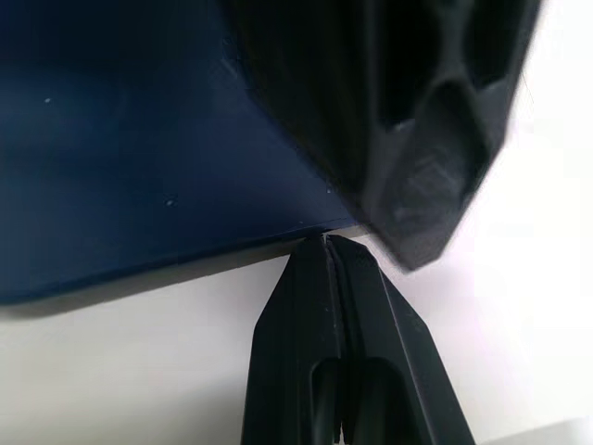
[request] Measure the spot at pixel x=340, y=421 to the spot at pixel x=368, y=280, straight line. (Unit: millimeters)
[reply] 24
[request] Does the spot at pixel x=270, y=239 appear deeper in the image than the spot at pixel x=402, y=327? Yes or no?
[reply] Yes.
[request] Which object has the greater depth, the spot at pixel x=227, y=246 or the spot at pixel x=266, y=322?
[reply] spot at pixel x=227, y=246
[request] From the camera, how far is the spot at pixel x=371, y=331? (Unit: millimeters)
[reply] 59
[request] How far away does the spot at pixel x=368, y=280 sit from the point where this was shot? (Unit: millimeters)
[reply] 69
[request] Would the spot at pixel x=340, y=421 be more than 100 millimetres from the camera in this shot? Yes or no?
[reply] No.
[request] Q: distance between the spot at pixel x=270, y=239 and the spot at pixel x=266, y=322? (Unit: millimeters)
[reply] 25
